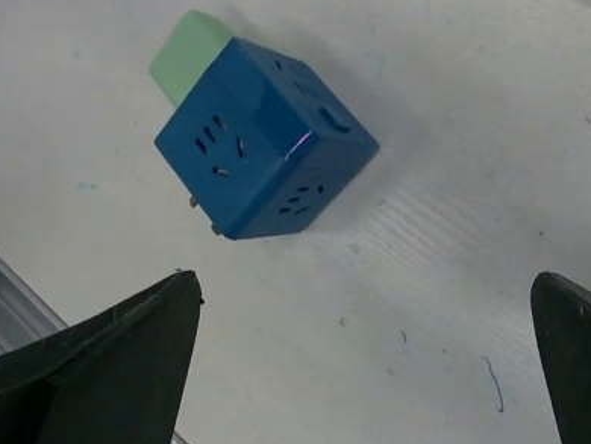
Which has the lower depth value, the cube at pixel (265, 146) or the plug at pixel (188, 52)? the cube
How far away does the surface at (288, 411) sit from the point where this was shot? approximately 30.1 centimetres
What's the range from the camera to the surface at (528, 281)? approximately 23.6 centimetres
How far away from the viewer does the surface at (281, 335) sit? approximately 30.1 centimetres
Is the surface at (137, 159) in excess of 62 centimetres from the lens? nope
Where along the depth axis is the surface at (509, 85), counting from the camera? approximately 23.7 centimetres
In terms of depth, which comes first from the camera: the surface at (485, 68) or the surface at (118, 71)? the surface at (485, 68)
